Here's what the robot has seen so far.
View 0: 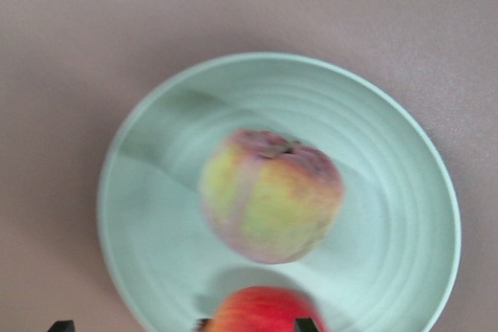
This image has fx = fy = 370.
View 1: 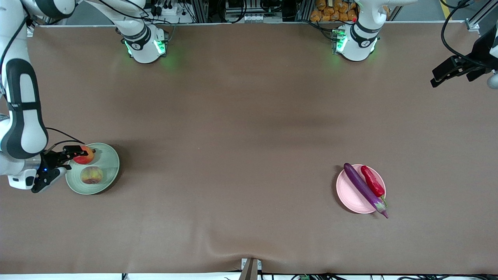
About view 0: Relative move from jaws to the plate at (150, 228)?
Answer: Head 3.2 cm left, 1.9 cm up and 11.5 cm forward.
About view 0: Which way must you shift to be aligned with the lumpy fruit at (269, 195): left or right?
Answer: That's right.
